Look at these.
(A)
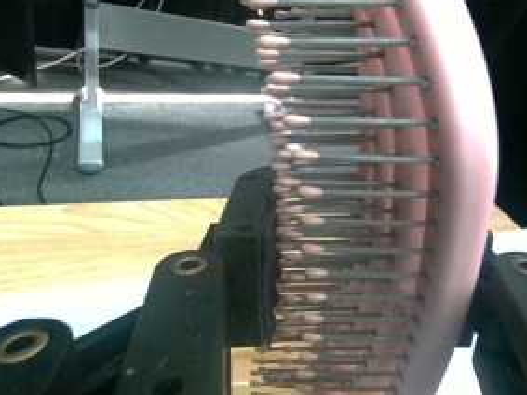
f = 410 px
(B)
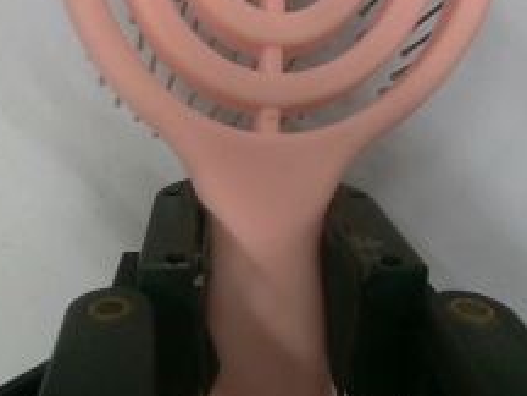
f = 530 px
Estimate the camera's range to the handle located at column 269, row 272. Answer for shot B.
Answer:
Roughly 2.9 inches from the viewpoint.
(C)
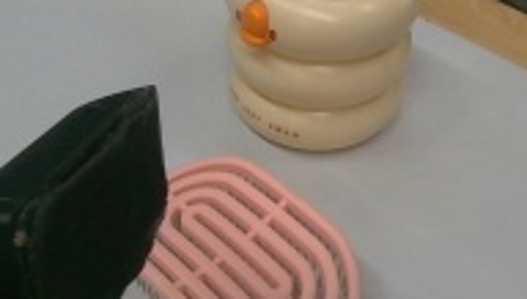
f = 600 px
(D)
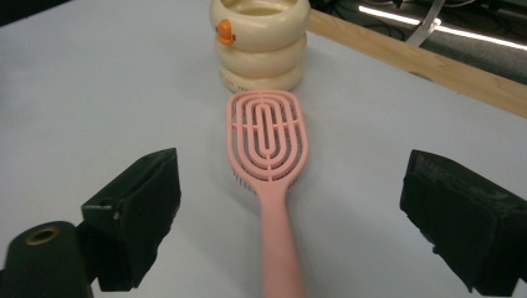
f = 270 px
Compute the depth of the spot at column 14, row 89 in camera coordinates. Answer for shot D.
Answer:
13.3 inches or so.
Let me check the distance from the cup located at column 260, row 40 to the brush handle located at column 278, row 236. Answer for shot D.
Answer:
Somewhere around 6.9 inches.
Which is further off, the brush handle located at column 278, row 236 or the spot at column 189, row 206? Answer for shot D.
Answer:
Probably the spot at column 189, row 206.
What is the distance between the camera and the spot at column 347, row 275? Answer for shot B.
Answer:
2.8 inches from the camera.
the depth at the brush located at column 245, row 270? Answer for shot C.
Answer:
Approximately 10.1 inches.
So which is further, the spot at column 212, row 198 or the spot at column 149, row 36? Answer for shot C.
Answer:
Farther: the spot at column 149, row 36
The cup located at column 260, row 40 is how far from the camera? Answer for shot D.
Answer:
Around 9.9 inches.
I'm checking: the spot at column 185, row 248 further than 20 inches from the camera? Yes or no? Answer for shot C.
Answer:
No
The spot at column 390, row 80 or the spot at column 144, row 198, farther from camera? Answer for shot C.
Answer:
My answer is the spot at column 390, row 80.
